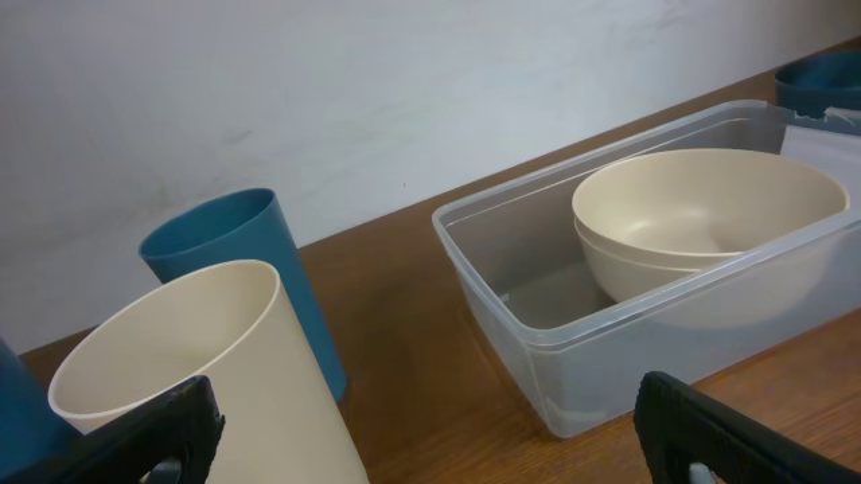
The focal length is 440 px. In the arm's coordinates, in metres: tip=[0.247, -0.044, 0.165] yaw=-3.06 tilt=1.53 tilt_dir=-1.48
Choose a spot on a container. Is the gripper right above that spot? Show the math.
Container: at (540, 342)
Where the gripper would land: below the image
Offset right in the image ≈ 0.034 m
Offset up in the image ≈ 0.109 m
Image right, in the arm's axes = (cos(yaw), sin(yaw)) = (cos(-3.06), sin(-3.06)) = (-0.997, -0.082)
Image up, in the arm's axes = (-sin(yaw), cos(yaw)) = (0.082, -0.997)
Move = offset right * image right + offset up * image up = 0.034 * (-0.997, -0.082) + 0.109 * (0.082, -0.997) = (-0.025, -0.111) m
New position = tip + move = (0.247, -0.044) + (-0.025, -0.111) = (0.222, -0.155) m
Length of the move = sqrt((-0.025)^2 + (-0.111)^2) = 0.114 m
Lined up (within 0.02 m)? 0.114 >= 0.02, so no
